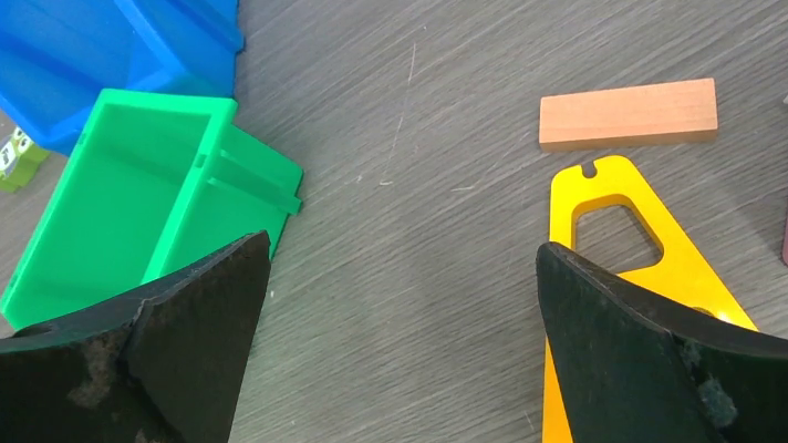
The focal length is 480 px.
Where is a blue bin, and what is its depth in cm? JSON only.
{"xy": [92, 45], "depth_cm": 39.8}
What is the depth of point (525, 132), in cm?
25.1
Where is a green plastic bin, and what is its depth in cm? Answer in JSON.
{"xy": [147, 203], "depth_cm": 32.1}
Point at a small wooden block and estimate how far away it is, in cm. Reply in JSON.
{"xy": [660, 114], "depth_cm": 21.1}
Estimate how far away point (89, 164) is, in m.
0.287
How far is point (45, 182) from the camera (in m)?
0.442
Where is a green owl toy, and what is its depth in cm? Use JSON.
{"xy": [21, 155], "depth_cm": 44.0}
